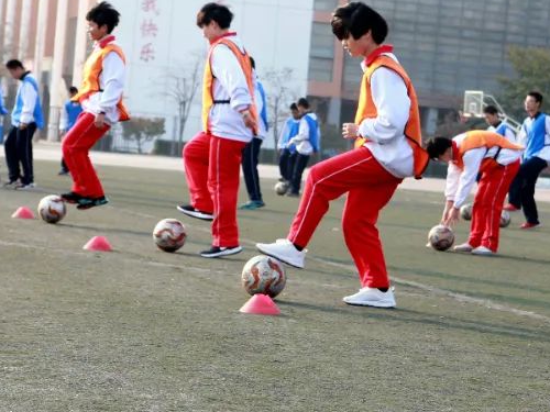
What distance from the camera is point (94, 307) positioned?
780 cm

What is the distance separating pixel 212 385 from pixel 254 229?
411 inches

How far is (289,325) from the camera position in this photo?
294 inches

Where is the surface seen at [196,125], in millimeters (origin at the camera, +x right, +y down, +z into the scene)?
(-4035, -4131, 72849)

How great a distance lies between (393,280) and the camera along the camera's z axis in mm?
10718

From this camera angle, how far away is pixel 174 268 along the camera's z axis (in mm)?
10171

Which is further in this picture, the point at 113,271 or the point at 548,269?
the point at 548,269

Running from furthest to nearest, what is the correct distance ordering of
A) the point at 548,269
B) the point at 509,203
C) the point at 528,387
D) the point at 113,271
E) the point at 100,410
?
the point at 509,203 > the point at 548,269 > the point at 113,271 > the point at 528,387 > the point at 100,410

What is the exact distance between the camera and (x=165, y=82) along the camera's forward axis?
234 feet

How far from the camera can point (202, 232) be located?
14.0m

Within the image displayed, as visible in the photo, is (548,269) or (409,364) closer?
(409,364)

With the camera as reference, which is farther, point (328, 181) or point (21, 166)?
point (21, 166)

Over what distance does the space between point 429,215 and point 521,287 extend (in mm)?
11728

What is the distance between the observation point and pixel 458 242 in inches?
652

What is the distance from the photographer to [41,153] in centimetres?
4821

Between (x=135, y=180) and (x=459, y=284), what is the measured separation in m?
19.6

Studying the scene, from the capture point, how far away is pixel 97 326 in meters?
7.02

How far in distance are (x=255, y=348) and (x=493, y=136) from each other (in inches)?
335

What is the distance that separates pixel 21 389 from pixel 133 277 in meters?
4.24

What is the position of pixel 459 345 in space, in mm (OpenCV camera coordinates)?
(931, 707, 7124)

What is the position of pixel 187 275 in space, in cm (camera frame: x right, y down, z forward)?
(-60, 48, 977)

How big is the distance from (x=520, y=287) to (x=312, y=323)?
361 centimetres

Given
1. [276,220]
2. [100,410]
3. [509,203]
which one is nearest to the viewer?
[100,410]
